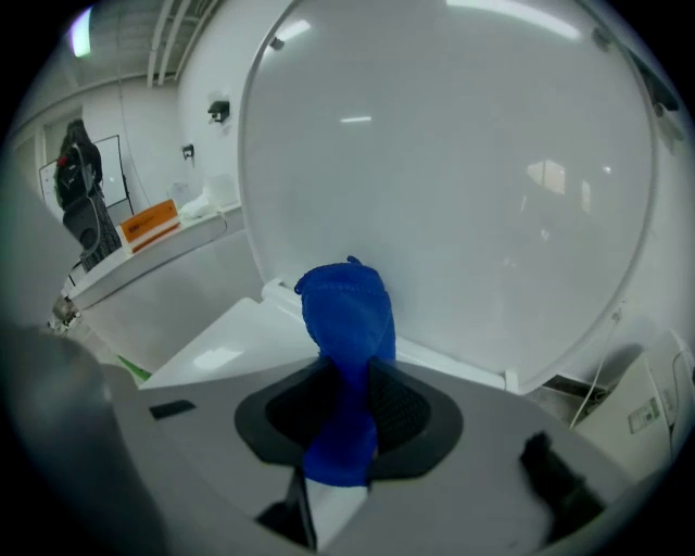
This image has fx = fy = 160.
[request] How far does the surface at (393, 387) lie from the point of view of this shot? Use cm. A rough figure will do. Just the number.
[reply] 7
[request] Can you measure the surface at (369, 162) to the surface at (277, 358)? Use cm. A rough figure will do. Just the number.
[reply] 18
[request] Is the surface at (277, 358) nearer to the camera than the surface at (391, 185), or the other way round?
[reply] surface at (391, 185)
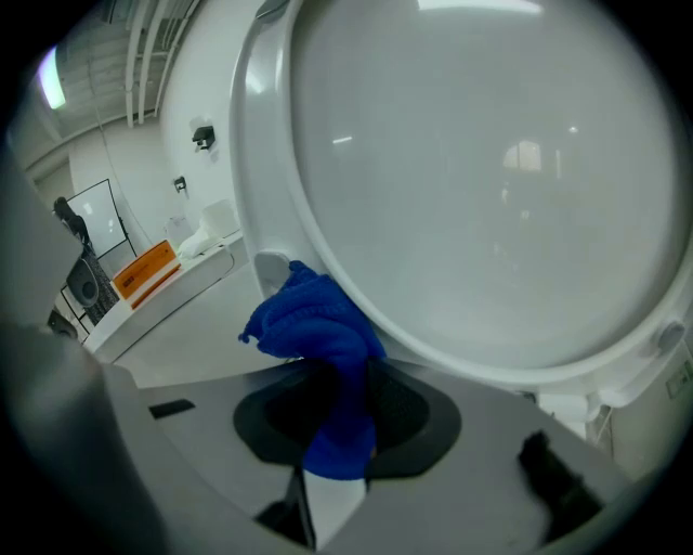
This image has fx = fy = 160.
[request] How far does the surface at (382, 336) lie from the point of view of this shot? Use cm. A rough figure will do. Just the number.
[reply] 11
[request] Can you measure the surface at (279, 206) to the surface at (300, 252)? Use cm. A rough figure will do. Just the number.
[reply] 3
